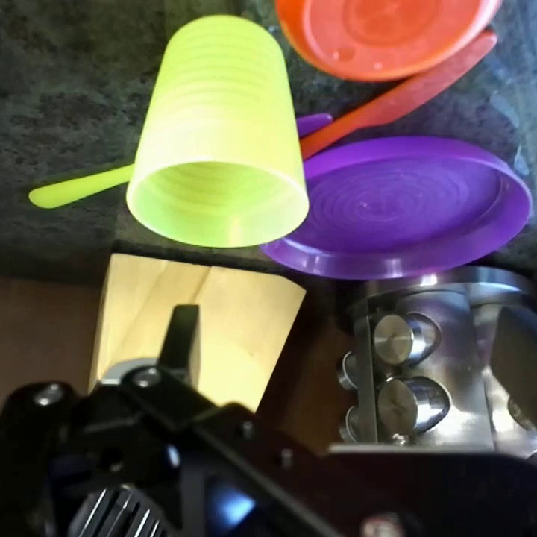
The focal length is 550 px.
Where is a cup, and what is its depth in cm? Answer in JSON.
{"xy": [218, 183], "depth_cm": 26.2}
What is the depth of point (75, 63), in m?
0.274
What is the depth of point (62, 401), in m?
0.106
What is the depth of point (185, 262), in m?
0.501
